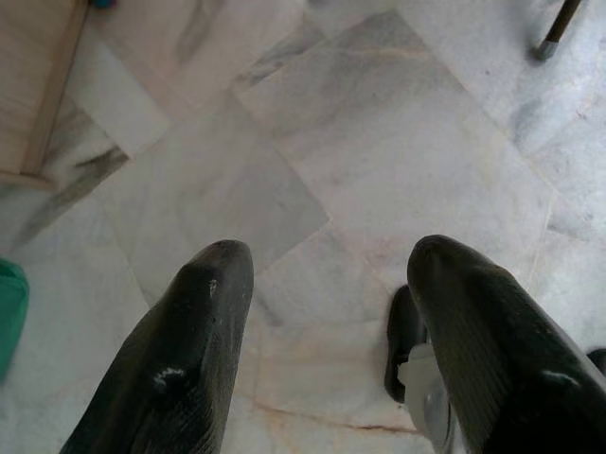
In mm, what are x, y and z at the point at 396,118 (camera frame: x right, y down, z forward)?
(163, -200, 696)

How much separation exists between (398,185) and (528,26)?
0.373 meters

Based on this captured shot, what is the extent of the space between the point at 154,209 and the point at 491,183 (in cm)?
63.4

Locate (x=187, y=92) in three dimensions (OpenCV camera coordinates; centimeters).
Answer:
(-24.0, -27.2, 76.1)

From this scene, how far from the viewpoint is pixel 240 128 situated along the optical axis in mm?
731

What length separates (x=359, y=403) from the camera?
671 millimetres

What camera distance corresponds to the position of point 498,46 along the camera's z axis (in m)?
0.686

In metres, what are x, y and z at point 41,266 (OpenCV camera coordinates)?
(-0.572, 0.082, 0.817)

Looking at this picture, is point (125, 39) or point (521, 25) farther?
point (125, 39)

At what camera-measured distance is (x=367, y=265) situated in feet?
2.246

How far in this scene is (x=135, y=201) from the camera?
0.766 m

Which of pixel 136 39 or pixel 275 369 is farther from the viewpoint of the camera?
pixel 136 39

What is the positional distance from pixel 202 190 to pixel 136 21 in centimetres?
42.1

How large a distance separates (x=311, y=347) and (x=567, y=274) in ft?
1.506

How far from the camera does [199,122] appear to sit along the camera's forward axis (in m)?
0.748

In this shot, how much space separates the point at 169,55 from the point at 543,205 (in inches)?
30.39

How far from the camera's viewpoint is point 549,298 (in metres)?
0.648

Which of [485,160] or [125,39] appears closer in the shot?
[485,160]

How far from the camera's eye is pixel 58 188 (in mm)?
813

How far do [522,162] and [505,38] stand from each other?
0.229 meters

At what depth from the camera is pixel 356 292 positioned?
0.683m
